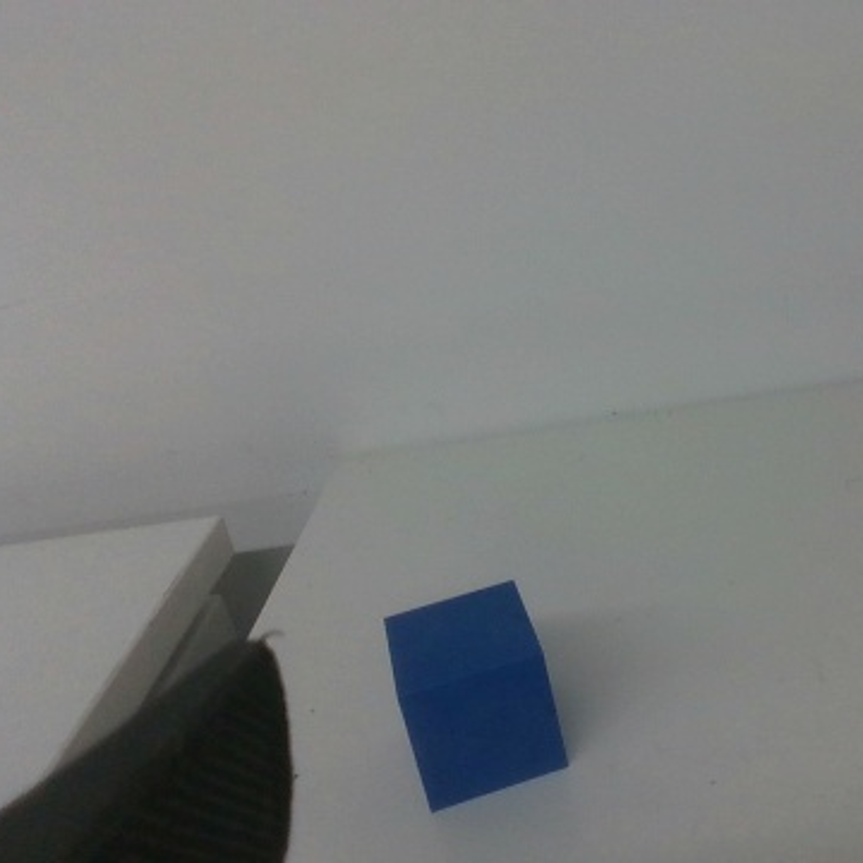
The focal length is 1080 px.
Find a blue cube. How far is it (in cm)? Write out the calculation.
Pixel: (473, 693)
Opposite edges: (448, 601), (503, 787)
Size in the image = sqrt((503 - 448)^2 + (787 - 601)^2) = 194 px
Real size: about 6.8 cm
Distance from the camera = focal length * real size / size in the image = 1080 * 6.8 / 194 = 37.9 cm
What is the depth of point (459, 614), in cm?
39.2
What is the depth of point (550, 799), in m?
0.376
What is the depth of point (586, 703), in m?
0.417
